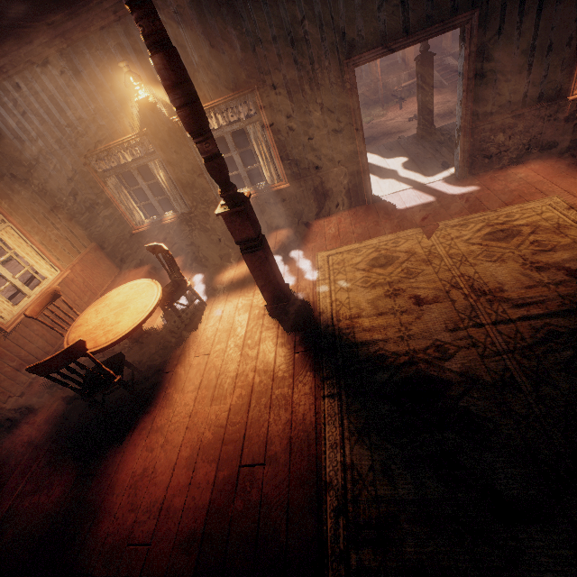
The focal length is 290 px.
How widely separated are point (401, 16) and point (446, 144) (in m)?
3.29

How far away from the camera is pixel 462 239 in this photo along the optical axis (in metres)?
4.01

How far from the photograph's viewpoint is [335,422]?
8.86 feet

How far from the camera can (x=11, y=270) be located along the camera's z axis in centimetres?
1399

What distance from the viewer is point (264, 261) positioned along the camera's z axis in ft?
11.8

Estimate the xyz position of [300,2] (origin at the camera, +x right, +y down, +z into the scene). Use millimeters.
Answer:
(164, -3866, 3896)

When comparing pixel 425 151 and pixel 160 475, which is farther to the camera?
pixel 425 151

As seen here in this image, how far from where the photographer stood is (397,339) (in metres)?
3.14

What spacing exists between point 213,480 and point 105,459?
146cm

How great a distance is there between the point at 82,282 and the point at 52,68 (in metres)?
3.73

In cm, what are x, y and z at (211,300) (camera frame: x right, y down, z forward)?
(-131, 21, 489)

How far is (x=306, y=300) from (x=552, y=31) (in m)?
4.99

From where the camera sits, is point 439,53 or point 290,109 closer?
point 290,109

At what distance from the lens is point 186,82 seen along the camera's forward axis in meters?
2.50

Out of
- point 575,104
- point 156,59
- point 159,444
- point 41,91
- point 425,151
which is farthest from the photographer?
point 425,151

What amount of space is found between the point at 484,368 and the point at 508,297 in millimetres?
962

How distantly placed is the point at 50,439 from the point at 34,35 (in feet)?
18.1

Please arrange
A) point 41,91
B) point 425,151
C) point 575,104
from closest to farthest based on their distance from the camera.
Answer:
1. point 575,104
2. point 41,91
3. point 425,151

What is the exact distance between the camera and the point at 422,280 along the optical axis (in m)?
3.67

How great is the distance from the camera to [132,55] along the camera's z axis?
14.3 ft

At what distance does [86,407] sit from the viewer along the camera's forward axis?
3.96m

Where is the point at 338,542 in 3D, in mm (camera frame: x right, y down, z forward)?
(360, 1825, 2074)

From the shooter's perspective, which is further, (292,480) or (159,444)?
(159,444)
